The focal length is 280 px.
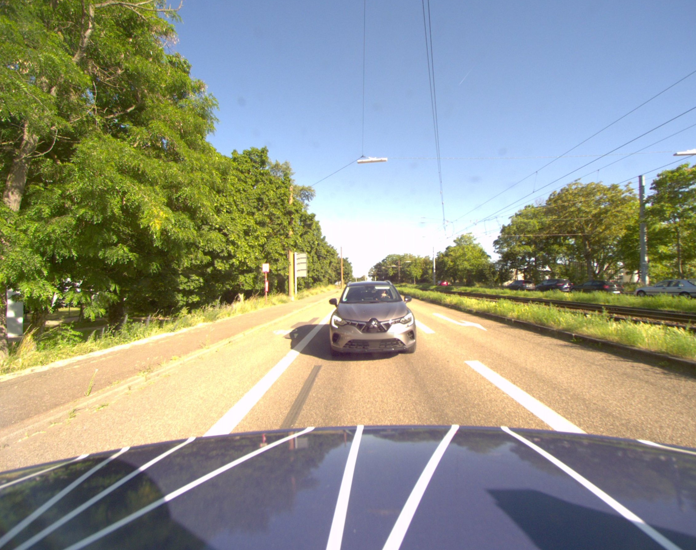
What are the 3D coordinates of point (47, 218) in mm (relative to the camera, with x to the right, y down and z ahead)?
(-6254, -1162, 6206)

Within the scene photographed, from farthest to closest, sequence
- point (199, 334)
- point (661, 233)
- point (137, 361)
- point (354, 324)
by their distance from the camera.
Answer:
point (661, 233)
point (199, 334)
point (137, 361)
point (354, 324)

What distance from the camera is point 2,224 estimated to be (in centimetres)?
636

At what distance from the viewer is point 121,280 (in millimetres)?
10359

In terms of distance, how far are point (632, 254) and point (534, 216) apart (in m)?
15.8

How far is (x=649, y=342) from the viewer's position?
17.4 feet

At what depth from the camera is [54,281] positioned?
23.6 feet

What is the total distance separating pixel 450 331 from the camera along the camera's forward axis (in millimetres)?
8794

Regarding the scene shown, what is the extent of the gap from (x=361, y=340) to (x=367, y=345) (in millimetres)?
145

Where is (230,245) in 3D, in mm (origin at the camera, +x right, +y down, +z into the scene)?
(-4865, -1185, 11977)

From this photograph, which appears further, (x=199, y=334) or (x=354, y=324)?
(x=199, y=334)

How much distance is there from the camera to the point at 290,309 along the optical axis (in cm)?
1791

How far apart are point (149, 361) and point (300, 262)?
24531 millimetres

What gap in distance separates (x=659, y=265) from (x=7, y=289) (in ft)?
165

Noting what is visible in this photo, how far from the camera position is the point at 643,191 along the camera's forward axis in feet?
84.2

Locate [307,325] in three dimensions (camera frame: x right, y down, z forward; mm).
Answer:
(-1633, 2075, 11409)

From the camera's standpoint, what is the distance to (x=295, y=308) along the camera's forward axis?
1859cm

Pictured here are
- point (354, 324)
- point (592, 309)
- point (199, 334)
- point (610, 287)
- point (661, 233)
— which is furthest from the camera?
point (661, 233)

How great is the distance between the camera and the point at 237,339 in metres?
8.59

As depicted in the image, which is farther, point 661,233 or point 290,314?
point 661,233

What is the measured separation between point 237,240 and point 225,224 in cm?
80

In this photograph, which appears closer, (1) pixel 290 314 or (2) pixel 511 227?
(1) pixel 290 314

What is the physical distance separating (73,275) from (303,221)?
2616cm
